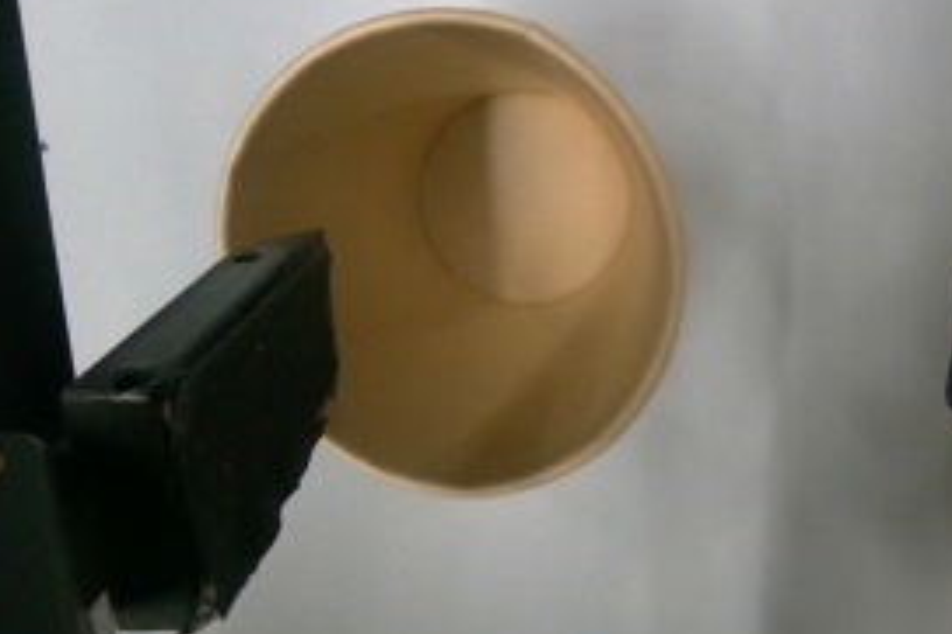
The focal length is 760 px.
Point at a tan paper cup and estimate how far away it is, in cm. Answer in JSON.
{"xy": [439, 141], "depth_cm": 19.0}
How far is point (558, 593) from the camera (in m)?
0.214
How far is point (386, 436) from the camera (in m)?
0.129
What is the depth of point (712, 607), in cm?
21.0
